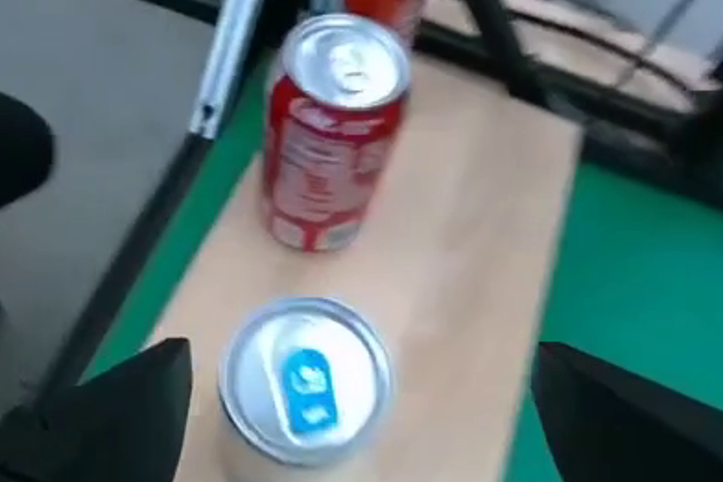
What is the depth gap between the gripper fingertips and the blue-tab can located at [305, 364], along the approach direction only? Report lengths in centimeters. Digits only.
6.5

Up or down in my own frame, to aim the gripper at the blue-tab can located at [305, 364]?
down

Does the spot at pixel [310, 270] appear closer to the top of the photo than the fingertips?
yes

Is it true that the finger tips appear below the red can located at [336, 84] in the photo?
yes

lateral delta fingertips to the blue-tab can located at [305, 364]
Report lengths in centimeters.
left: 1.2

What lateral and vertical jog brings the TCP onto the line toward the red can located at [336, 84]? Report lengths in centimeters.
left: 0.0 / up: 3.9

